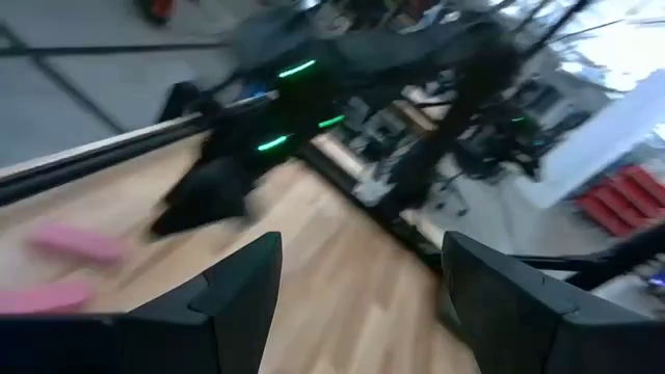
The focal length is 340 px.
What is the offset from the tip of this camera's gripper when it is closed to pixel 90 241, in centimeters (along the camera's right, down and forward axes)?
(-26.0, 3.4, 23.2)

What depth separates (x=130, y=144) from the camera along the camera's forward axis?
0.463 metres

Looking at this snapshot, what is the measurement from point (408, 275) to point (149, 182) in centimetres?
48.0

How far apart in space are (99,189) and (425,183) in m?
0.541

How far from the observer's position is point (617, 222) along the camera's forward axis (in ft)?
16.014

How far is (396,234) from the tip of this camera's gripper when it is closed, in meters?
0.630

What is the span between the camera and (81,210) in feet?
1.223

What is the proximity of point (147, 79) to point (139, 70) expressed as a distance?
0.305ft

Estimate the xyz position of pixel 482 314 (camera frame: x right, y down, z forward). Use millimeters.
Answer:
(36, 31, 82)

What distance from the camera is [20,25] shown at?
173.2 centimetres

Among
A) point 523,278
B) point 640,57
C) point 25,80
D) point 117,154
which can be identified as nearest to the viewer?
point 523,278

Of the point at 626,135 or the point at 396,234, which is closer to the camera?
the point at 396,234

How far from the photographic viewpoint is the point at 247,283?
73 mm

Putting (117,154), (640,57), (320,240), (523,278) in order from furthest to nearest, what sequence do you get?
(640,57) > (320,240) > (117,154) > (523,278)

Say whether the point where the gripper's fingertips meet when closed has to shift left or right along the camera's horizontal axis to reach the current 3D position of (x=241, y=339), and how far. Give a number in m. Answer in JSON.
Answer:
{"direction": "left", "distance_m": 0.030}

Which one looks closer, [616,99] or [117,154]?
[117,154]

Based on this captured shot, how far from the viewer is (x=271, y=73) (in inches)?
11.35

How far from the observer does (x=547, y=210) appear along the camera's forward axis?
510.7cm

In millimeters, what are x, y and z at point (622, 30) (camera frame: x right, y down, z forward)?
(3296, -1822, 3812)

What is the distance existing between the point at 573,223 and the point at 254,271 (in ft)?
20.676

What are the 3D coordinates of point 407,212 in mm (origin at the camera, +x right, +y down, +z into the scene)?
(163, 50, 750)

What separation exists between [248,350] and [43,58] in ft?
7.372

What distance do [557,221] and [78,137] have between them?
19.245ft

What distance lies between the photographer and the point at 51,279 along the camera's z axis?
0.311 m

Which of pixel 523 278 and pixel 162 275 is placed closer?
pixel 523 278

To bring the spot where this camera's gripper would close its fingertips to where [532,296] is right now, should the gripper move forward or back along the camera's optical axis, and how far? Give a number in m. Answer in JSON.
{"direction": "back", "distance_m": 0.044}

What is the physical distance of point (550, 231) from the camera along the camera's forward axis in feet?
15.408
